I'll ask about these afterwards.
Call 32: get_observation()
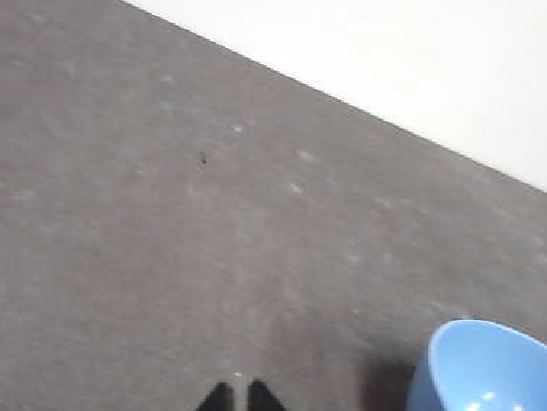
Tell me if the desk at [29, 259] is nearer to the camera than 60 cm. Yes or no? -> Yes
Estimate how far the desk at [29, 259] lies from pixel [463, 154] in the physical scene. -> 60.5 cm
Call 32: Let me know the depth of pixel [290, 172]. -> 52.8 cm
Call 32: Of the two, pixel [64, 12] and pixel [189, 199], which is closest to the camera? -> Pixel [189, 199]
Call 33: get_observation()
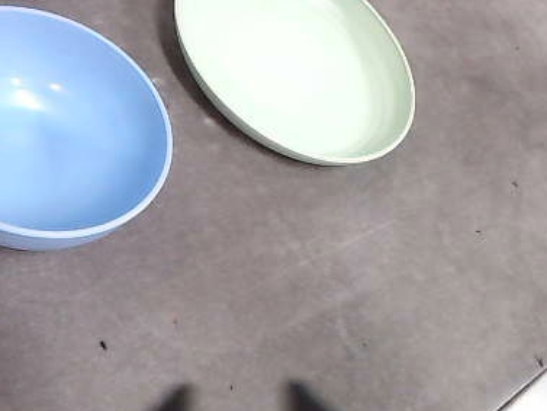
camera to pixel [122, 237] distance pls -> 37.5 cm
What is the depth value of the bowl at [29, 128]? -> 36.7 cm
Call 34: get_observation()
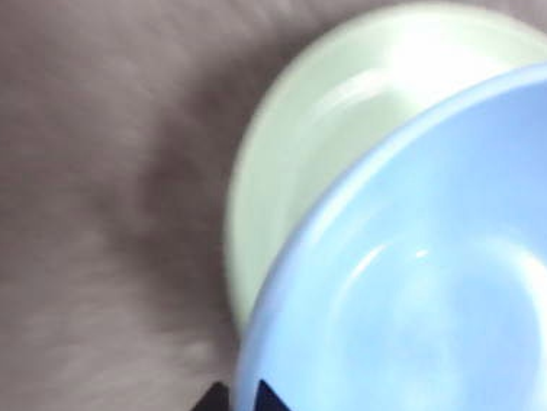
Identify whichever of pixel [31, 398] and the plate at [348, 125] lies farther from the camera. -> The plate at [348, 125]
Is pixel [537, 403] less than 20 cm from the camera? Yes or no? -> Yes
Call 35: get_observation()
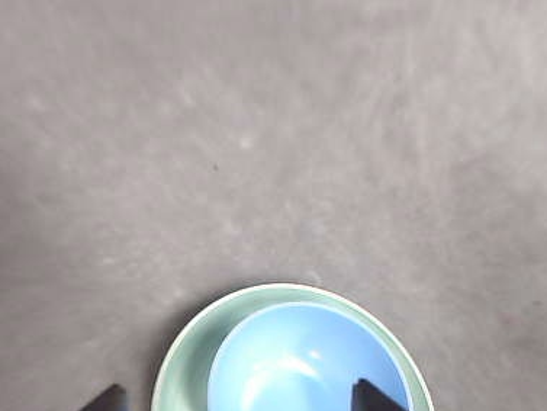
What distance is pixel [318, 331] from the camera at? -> 45.9 cm
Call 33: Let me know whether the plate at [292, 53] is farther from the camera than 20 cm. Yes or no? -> Yes
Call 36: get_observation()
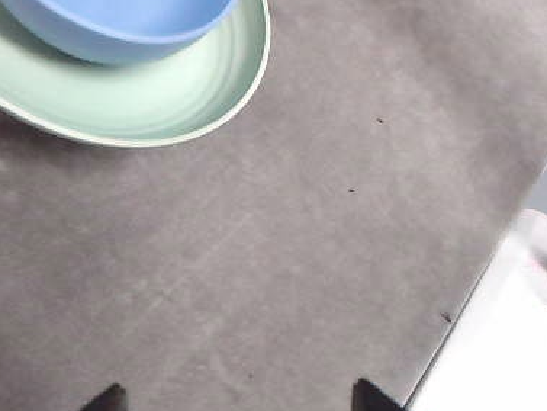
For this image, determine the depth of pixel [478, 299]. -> 45.7 cm
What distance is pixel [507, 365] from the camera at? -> 43.7 cm
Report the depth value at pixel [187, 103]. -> 40.9 cm
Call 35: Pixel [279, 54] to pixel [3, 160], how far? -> 27.7 cm
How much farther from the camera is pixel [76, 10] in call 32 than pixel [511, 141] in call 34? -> 45.3 cm
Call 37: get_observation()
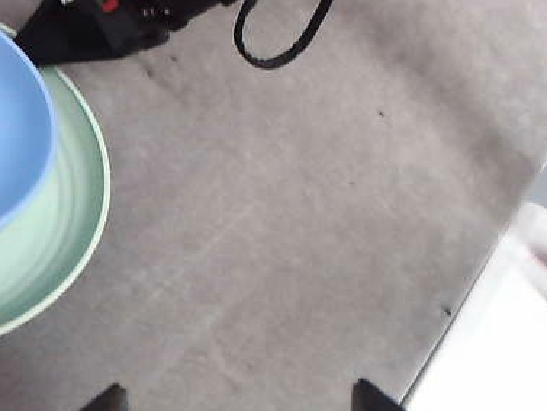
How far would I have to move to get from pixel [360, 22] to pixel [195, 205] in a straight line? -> 25.6 cm
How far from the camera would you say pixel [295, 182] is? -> 43.9 cm
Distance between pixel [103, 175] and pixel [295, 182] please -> 14.6 cm
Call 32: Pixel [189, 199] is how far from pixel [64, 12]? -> 26.5 cm
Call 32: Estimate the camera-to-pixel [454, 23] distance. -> 71.4 cm
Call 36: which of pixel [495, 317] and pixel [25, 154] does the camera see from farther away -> Pixel [495, 317]
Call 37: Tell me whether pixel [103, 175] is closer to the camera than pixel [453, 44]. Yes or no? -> Yes
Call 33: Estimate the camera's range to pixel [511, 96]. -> 64.8 cm
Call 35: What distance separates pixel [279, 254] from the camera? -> 52.9 cm
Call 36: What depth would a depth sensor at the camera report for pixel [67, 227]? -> 35.1 cm
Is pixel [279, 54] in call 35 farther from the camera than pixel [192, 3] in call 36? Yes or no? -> Yes
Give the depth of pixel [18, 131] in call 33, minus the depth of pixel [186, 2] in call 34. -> 8.9 cm
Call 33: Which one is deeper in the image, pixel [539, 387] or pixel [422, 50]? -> Pixel [422, 50]
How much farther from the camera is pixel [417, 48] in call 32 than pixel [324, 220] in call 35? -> 16.7 cm
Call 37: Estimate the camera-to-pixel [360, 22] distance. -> 56.2 cm
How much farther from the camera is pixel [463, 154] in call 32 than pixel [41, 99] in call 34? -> 55.1 cm
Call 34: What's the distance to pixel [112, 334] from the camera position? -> 23.2 cm
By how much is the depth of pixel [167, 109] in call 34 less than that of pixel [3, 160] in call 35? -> 24.7 cm
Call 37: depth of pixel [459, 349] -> 42.5 cm
